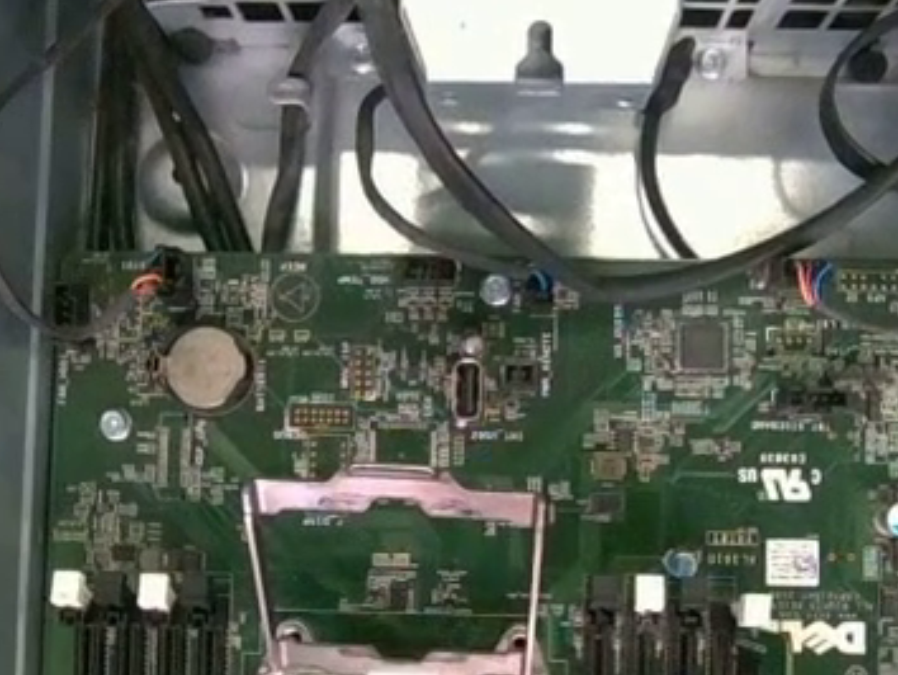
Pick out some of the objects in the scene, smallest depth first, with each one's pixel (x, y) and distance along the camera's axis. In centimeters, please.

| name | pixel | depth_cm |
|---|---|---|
| black cable | [376, 199] | 25.2 |
| black cable | [668, 90] | 25.6 |
| black cable | [186, 133] | 26.2 |

